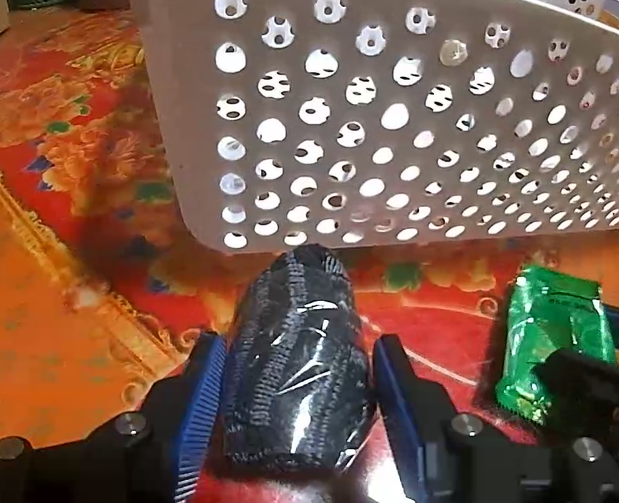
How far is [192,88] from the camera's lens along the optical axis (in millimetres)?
103

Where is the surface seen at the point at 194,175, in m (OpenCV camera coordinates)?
(-0.038, -0.025, 0.133)

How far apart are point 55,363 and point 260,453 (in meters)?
0.096

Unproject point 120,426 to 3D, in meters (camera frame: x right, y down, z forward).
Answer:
(-0.039, 0.036, 0.075)

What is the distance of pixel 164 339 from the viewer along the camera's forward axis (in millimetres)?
153

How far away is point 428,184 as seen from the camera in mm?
143

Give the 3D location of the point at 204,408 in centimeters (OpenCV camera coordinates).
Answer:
(-2.5, 3.8, 9.5)

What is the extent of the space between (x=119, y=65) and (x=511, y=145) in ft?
0.981

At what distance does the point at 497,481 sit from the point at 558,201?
0.481 ft

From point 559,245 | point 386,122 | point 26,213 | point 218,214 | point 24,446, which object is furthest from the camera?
point 559,245

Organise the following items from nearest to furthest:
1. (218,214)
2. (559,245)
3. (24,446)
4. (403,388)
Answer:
1. (24,446)
2. (403,388)
3. (218,214)
4. (559,245)

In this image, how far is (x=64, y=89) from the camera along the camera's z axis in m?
0.264

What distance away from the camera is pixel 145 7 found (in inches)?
3.25

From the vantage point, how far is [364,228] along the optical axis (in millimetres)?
162

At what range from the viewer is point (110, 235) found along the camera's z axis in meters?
0.182

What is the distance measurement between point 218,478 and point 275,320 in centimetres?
6.0

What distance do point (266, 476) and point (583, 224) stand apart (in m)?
0.198

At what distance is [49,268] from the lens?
16.5cm

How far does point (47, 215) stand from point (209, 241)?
9.9 cm

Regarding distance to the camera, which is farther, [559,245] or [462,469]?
[559,245]

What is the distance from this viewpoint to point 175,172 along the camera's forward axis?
138 millimetres

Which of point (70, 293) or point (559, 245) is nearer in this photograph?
point (70, 293)

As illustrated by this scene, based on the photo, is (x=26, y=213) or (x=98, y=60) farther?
(x=98, y=60)
